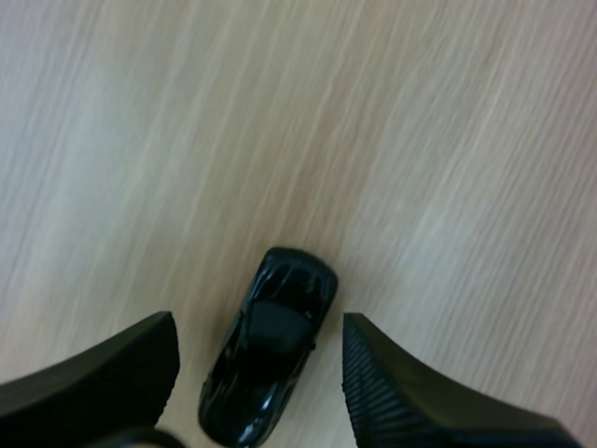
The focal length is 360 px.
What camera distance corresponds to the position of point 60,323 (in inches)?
5.20

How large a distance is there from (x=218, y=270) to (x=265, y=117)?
0.06 meters

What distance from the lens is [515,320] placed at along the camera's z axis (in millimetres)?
137

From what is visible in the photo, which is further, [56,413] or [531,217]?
[531,217]

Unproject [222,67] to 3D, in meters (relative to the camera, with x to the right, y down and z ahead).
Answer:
(-0.027, -0.056, 0.125)

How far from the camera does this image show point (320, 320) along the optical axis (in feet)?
0.40

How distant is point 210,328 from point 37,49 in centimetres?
11.4

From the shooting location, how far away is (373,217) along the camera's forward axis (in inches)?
5.18

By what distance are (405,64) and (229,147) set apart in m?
0.07

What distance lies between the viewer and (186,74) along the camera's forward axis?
0.12m

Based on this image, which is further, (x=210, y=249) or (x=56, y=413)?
(x=210, y=249)

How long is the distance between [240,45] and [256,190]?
51 millimetres

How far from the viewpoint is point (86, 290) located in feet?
0.43

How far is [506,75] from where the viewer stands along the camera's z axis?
128mm

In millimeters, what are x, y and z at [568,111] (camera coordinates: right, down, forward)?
(97, -42, 130)

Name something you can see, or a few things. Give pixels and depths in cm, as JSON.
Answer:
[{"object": "little black car", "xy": [270, 359], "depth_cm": 11.8}]

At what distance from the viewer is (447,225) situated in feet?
0.43
